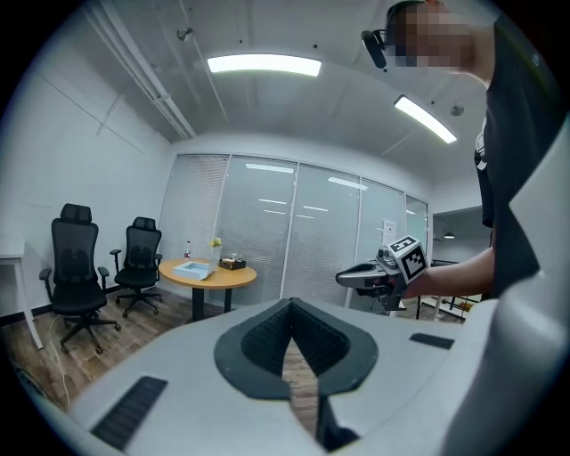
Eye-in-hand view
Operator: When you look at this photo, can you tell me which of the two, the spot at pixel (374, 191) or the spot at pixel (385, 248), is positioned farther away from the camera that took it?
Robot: That would be the spot at pixel (374, 191).
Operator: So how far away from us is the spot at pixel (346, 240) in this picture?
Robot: It's about 198 cm away.
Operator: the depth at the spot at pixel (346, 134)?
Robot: 211 cm, roughly.
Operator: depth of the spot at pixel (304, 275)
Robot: I'd say 190 cm.
